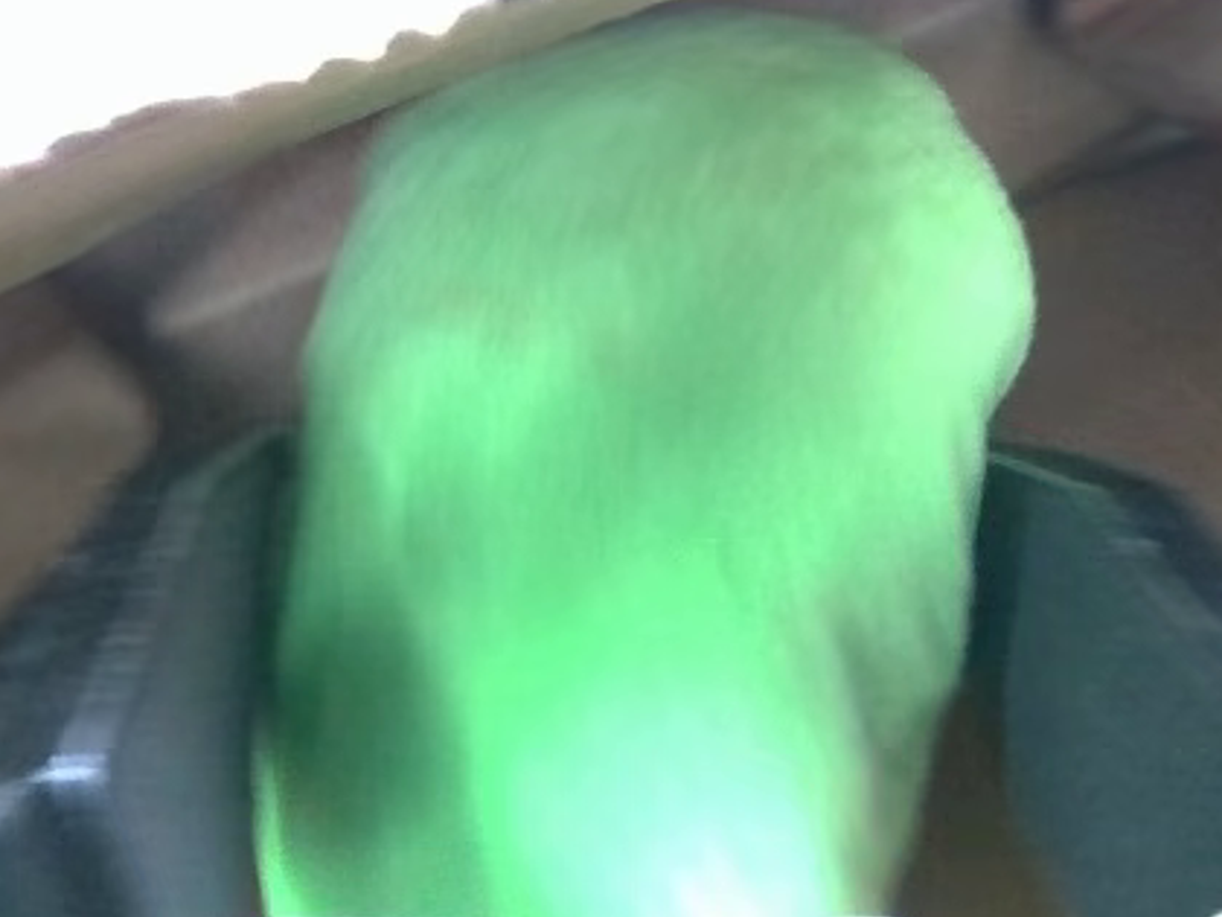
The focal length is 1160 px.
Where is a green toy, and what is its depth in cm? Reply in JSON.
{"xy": [647, 507], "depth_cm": 7.5}
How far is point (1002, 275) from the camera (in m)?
0.088
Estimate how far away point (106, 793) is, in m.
0.057
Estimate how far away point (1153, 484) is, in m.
0.076
